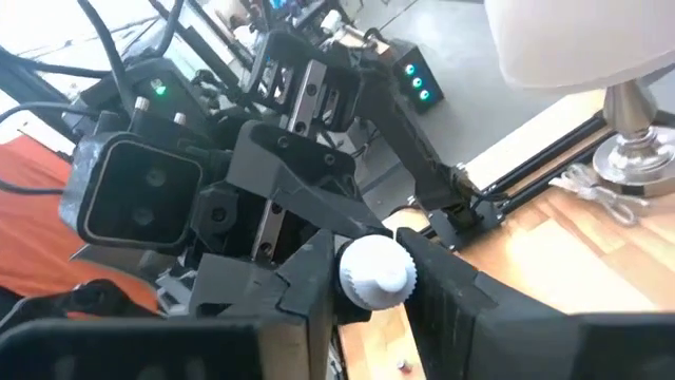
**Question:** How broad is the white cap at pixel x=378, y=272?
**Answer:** Approximately 0.02 m

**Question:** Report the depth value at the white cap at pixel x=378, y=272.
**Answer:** Approximately 0.08 m

